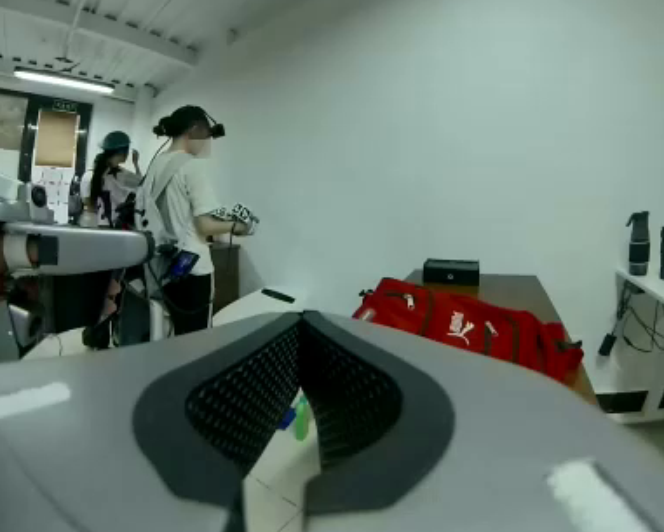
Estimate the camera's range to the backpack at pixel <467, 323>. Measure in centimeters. 53.9 centimeters.
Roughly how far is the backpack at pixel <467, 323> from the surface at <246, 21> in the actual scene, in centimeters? 263.4 centimeters.
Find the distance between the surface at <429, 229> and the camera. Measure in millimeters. 1286 millimeters.
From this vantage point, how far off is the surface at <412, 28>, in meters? 1.029 meters.
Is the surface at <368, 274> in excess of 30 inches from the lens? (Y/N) Y.
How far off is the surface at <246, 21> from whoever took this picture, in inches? 61.7 inches.
